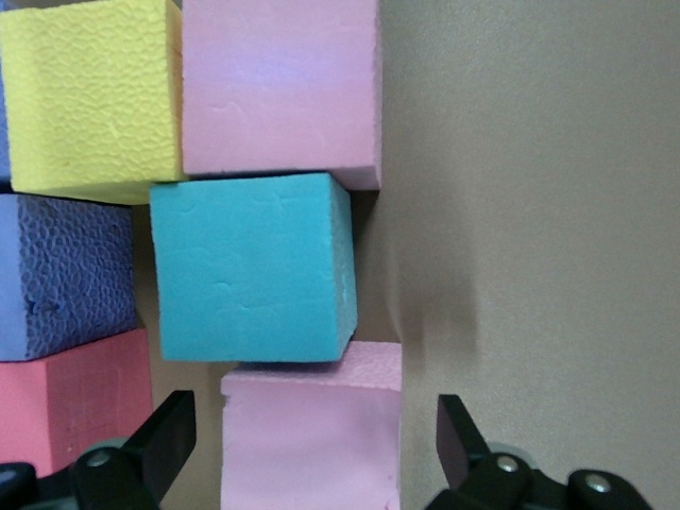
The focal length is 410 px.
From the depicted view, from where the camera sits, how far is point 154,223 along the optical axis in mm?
133

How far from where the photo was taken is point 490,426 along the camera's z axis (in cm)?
18.0

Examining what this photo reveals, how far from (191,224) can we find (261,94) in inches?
1.83

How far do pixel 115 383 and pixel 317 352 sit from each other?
10.5cm

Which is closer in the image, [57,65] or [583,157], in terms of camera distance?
[57,65]

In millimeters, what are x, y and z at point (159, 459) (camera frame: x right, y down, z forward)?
(-55, 60, 122)

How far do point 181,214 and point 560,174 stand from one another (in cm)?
15.0

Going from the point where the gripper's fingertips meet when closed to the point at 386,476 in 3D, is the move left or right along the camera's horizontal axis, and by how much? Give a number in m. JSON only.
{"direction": "right", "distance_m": 0.024}

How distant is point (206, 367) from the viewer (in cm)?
19.7

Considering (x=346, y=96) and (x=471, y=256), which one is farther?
(x=471, y=256)

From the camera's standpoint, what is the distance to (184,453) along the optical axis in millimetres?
141

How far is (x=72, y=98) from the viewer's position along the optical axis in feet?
0.432

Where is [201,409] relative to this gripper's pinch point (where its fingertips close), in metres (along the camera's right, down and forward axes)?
(-0.058, 0.010, 0.033)

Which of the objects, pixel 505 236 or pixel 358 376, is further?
pixel 505 236

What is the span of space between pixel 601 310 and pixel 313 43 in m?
0.154

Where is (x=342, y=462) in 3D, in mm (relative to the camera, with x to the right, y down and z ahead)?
(0, 65, 131)

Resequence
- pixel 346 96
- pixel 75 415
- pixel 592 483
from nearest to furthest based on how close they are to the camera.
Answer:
pixel 592 483 < pixel 346 96 < pixel 75 415

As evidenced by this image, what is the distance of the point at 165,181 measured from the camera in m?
0.132

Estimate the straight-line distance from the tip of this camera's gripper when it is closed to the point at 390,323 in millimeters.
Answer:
50

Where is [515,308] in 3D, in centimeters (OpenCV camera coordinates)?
(7.4, 2.1, 17.6)

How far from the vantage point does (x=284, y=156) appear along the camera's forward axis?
0.126m

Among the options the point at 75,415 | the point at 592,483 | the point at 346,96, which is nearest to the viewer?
the point at 592,483

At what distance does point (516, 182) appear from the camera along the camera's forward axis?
0.174m

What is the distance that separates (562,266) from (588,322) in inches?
1.03

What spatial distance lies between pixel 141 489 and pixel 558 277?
0.165 meters

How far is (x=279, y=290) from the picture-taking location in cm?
12.9

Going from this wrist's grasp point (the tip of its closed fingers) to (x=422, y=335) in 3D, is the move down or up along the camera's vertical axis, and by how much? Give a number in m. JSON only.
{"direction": "up", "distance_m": 0.029}
